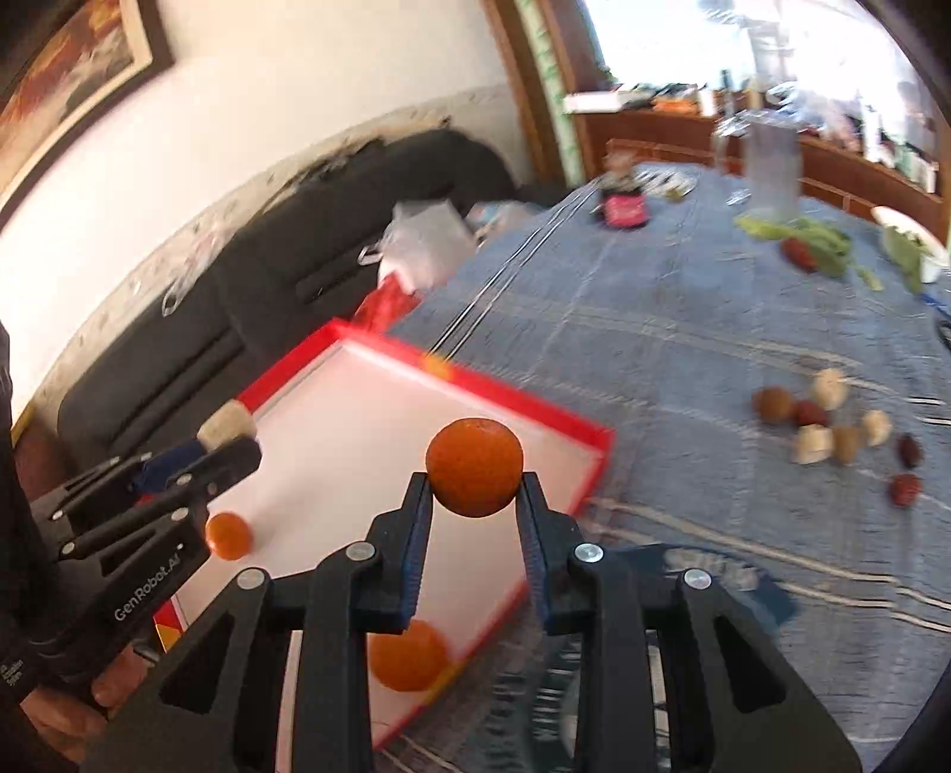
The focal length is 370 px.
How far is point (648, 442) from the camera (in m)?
0.189
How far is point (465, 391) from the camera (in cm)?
23.6
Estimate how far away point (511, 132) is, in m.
1.312
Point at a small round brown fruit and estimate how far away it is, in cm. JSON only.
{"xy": [474, 457], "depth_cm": 10.5}
